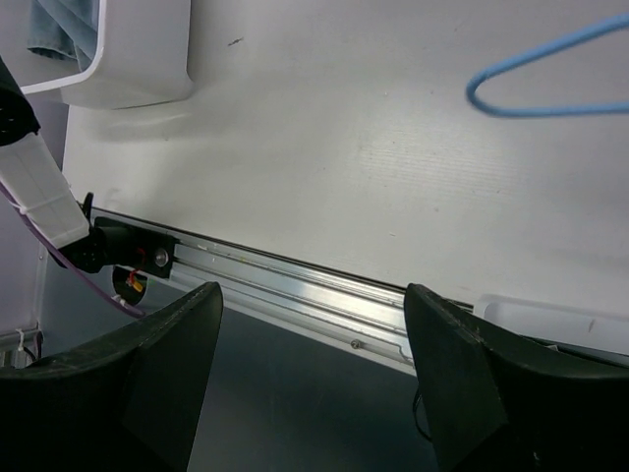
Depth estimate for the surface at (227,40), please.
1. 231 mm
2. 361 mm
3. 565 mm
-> 3
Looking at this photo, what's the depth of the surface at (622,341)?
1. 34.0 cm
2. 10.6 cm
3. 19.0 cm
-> 1
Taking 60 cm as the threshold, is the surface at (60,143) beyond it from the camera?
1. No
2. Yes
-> 2
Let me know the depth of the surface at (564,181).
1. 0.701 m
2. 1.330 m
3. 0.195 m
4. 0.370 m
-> 4
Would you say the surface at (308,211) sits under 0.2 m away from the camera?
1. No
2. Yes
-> 1
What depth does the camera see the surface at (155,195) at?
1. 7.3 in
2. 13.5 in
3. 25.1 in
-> 3
